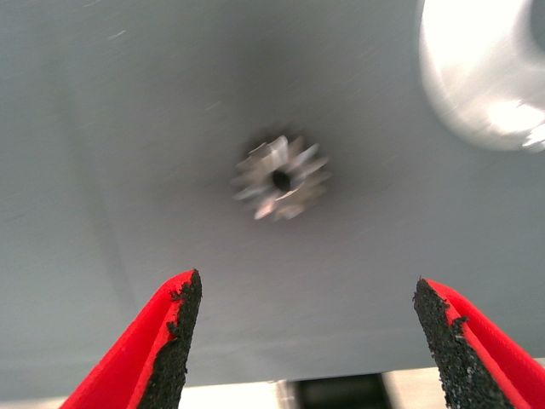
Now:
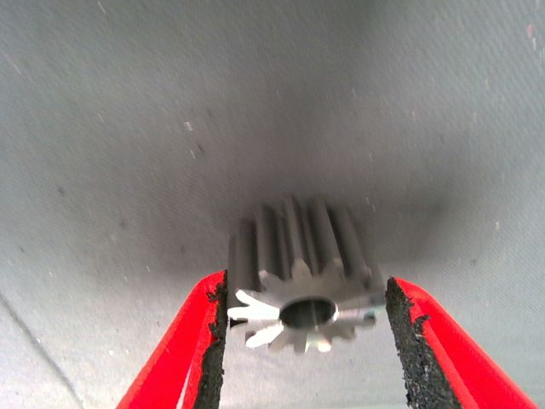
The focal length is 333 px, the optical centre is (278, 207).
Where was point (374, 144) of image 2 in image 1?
[313, 103]
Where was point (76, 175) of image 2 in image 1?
[161, 128]
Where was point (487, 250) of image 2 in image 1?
[398, 172]
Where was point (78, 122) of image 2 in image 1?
[166, 97]
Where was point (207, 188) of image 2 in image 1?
[228, 133]
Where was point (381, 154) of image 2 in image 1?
[318, 109]
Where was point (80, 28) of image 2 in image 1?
[173, 53]
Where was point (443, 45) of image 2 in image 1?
[337, 50]
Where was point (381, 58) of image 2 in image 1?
[309, 58]
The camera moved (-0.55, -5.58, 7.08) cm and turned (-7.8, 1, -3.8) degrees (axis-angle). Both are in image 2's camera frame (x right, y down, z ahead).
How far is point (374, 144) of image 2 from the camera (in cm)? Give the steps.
Same point in image 1: (313, 103)
Lens distortion: small
With the camera's turn undone = (313, 103) rotated by (7.8, -1, 3.8) degrees = (318, 54)
Parallax in y = 54 − 144 = -90 px
Pixels from centre = 54 − 207 = -153 px
Depth = (focal length × move down − pixels from centre × move ahead) ÷ parallax = (333 × (-5.58) − (-153) × 7.08) ÷ (-90) = (-1858.14 − (-1083.24)) ÷ (-90) = -774.9 ÷ (-90) = 8.6 cm
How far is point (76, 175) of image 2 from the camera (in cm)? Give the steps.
Same point in image 1: (161, 128)
Lens distortion: small
With the camera's turn undone = (161, 128) rotated by (7.8, -1, 3.8) degrees = (156, 69)
Parallax in y = 69 − 175 = -106 px
Pixels from centre = 69 − 207 = -138 px
Depth = (focal length × move down − pixels from centre × move ahead) ÷ parallax = (333 × (-5.58) − (-138) × 7.08) ÷ (-106) = (-1858.14 − (-977.04)) ÷ (-106) = -881.1 ÷ (-106) = 8.3 cm
